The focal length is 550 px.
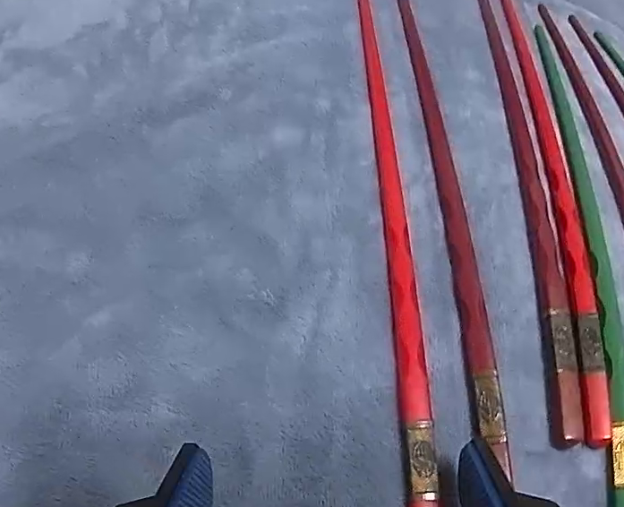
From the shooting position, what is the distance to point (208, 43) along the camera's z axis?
214 millimetres

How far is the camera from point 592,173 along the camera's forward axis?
0.193m

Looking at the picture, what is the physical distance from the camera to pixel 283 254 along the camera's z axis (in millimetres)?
158

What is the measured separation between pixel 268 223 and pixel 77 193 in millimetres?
63

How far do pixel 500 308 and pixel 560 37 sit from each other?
172mm

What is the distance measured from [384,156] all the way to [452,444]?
0.316 ft

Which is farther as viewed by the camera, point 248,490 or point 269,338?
point 269,338

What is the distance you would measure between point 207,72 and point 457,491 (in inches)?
6.67

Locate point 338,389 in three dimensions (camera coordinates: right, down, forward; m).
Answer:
(0.007, 0.034, 0.137)

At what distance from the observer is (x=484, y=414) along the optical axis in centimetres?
13.3

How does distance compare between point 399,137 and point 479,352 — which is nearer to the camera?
point 479,352

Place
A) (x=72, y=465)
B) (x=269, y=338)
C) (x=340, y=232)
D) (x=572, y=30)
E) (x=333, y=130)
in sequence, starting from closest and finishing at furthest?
(x=72, y=465) → (x=269, y=338) → (x=340, y=232) → (x=333, y=130) → (x=572, y=30)

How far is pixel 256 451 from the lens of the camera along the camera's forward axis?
0.413 ft

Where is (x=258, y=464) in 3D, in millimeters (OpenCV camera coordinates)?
(-13, 50, 124)

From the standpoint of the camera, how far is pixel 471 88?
0.211 meters

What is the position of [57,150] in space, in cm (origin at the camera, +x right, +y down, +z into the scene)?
(-8.8, -3.7, 17.6)

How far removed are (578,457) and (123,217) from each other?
149mm

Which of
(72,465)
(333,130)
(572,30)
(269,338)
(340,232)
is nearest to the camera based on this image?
(72,465)

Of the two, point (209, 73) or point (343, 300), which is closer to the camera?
point (343, 300)

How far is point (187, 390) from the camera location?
0.133 meters

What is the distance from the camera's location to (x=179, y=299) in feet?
0.484

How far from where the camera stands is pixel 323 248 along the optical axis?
0.161m

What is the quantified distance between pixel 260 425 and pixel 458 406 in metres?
0.052
